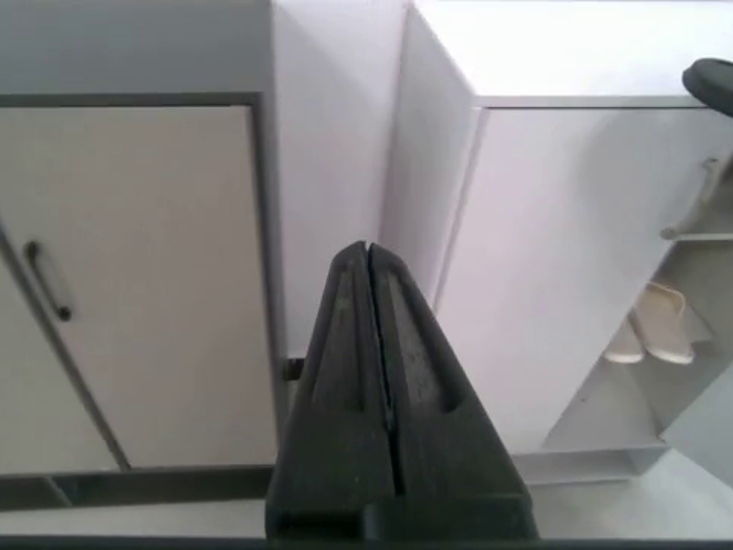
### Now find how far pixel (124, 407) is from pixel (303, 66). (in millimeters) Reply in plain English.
Going straight from pixel (303, 66) to pixel (124, 407) covers 453 mm.

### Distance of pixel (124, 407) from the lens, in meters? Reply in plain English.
In this image, the depth of pixel (124, 407) is roughly 0.583 m.

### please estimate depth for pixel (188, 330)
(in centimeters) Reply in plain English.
Pixel (188, 330) sits 49.7 cm from the camera.

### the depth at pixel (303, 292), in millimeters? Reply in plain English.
The depth of pixel (303, 292) is 831 mm.

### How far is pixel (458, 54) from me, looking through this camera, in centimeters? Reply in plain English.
The distance between the lens and pixel (458, 54) is 42.0 cm.

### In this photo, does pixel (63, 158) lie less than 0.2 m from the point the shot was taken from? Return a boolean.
False

